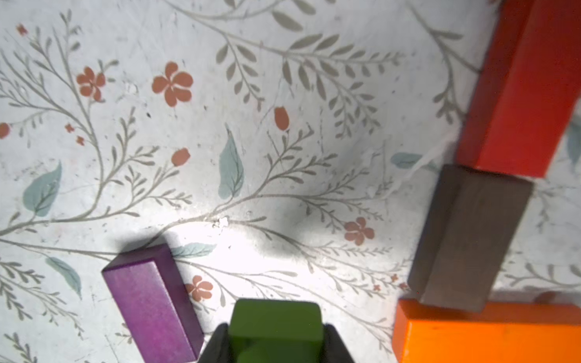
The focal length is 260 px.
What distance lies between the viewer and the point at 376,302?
0.463 ft

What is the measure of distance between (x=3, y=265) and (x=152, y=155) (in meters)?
0.107

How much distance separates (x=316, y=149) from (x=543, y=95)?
0.084 m

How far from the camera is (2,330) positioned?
14.5 centimetres

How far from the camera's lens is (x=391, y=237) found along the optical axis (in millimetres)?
131

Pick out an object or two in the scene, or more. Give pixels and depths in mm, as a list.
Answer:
- purple block [154,308]: 124 mm
- green cube [274,349]: 79 mm

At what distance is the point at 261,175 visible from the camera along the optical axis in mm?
122

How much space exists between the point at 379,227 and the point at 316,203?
0.033m

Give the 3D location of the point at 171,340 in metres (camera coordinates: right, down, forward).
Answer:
(-0.060, 0.075, 0.129)

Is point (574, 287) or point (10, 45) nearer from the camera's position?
point (10, 45)

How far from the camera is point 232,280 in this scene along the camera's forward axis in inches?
5.38

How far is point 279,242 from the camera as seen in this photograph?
5.17 inches

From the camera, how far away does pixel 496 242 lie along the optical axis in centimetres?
11.6

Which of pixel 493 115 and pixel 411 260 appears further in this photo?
pixel 411 260

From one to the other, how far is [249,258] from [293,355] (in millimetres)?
60

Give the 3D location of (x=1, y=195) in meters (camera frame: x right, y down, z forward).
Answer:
(-0.143, 0.006, 0.124)

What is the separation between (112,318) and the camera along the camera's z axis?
5.64 inches
